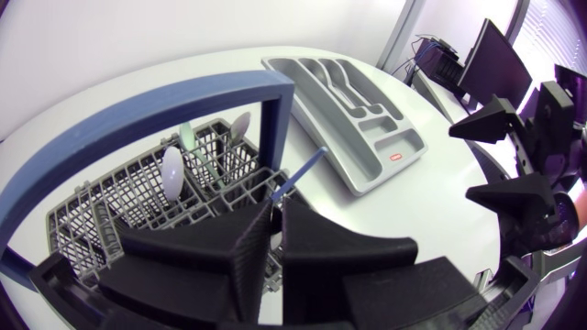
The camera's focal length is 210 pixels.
1. Tell me how far into the scene the white spoon @ (172,165) sits, measured from the camera.
11.8 cm.
2. Is the distance from the camera to the spot at pixel (302,181) greater than the distance to the blue handle @ (147,119)?
Yes.
3. What's the distance to the spot at pixel (238,132) from the camera position?
17.1 cm.
4. Please tell me the depth of the spot at pixel (376,70) as seen from the camera.
74.4 cm.
5. Looking at this photo, is the spot at pixel (287,104) farther from the camera than the spot at pixel (298,57)?
No.
6. What's the range from the camera to the spot at pixel (266,280)?
11.4 cm.
7. Along the viewing direction, how far away is the spot at pixel (254,79)?
9.5 cm.
